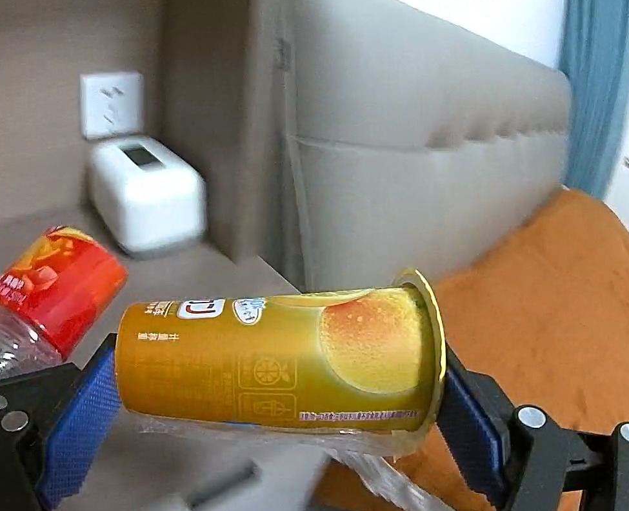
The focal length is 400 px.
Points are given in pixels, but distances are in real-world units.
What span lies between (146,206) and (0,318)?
286mm

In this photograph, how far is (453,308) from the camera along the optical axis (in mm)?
843

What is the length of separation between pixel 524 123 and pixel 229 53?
1046 millimetres

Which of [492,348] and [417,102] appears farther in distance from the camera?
[492,348]

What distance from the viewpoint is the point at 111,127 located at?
0.468 metres

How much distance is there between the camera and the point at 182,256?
17.39 inches

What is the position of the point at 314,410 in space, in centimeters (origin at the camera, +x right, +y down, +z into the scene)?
(0.1, 4.0, 9.7)

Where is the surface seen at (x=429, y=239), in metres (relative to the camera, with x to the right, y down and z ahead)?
(0.241, -0.031, 0.805)

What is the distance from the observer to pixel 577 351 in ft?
2.594

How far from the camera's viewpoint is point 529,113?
1065mm

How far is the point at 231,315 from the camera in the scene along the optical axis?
0.351 ft

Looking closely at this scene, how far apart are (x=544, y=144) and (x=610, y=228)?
48.5 centimetres

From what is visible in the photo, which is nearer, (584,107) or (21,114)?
(21,114)

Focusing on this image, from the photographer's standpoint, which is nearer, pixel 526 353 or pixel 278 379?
pixel 278 379

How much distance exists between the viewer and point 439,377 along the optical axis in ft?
0.313

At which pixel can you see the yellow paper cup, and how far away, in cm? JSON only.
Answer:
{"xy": [280, 360], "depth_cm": 9.8}

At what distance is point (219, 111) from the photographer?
38.5 centimetres

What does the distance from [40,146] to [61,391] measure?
0.478 metres
